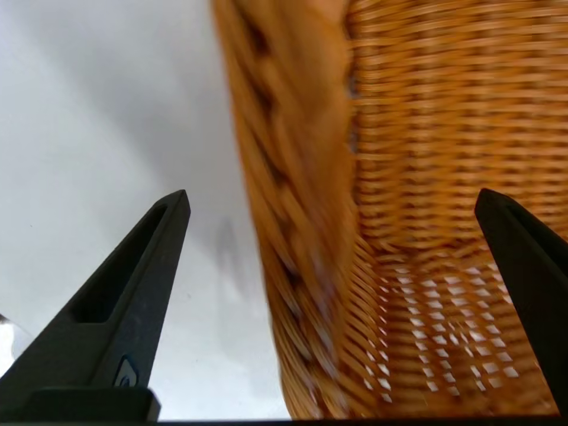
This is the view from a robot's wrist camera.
| pixel (44, 188) z-depth | 16 cm |
| distance camera to pixel (506, 262) | 10 cm |
| camera depth of pixel (150, 239) | 10 cm |
| farther item, pixel (509, 207) vs pixel (267, 316) | Pixel (267, 316) |
| estimated depth of pixel (527, 189) | 17 cm |
| depth of pixel (134, 106) | 15 cm |
| Euclidean distance pixel (509, 207) to pixel (527, 189) | 9 cm |
